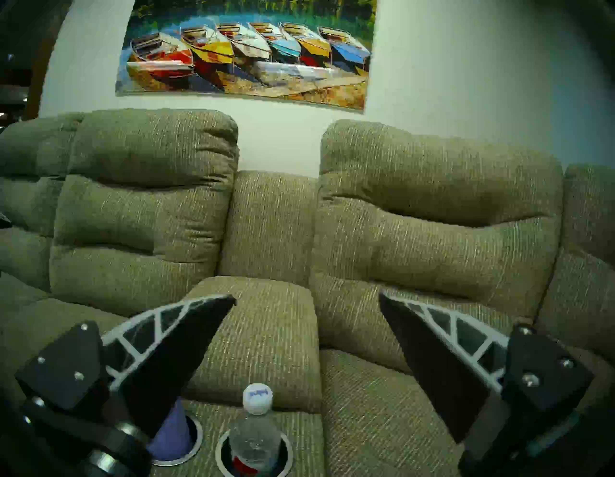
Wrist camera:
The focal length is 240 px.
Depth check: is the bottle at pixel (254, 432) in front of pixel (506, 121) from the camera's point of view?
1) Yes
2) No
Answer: 1
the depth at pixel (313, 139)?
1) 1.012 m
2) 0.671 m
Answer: 1
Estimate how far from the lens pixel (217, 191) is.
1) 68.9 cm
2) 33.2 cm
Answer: 1
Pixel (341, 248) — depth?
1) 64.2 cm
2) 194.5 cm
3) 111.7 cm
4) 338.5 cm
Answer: 1
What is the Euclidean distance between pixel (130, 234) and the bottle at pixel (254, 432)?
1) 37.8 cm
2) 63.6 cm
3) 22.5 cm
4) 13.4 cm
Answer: 2
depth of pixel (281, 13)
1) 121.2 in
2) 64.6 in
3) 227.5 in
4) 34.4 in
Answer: 4
